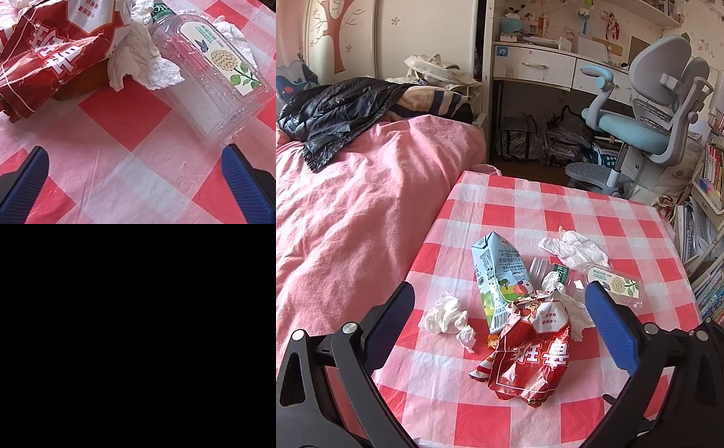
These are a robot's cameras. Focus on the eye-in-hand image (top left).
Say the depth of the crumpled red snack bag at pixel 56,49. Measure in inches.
Roughly 6.7 inches.

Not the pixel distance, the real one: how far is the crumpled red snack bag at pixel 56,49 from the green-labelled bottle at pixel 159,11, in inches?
About 3.8 inches.

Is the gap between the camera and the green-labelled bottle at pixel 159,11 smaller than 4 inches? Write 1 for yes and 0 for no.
0

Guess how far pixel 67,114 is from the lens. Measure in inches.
7.1 inches.

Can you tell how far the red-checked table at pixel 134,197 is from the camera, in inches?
Its depth is about 6.2 inches.

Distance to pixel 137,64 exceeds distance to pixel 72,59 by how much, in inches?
by 1.0 inches

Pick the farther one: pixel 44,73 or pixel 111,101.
It would be pixel 111,101.

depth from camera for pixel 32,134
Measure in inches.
Looks like 6.5 inches.

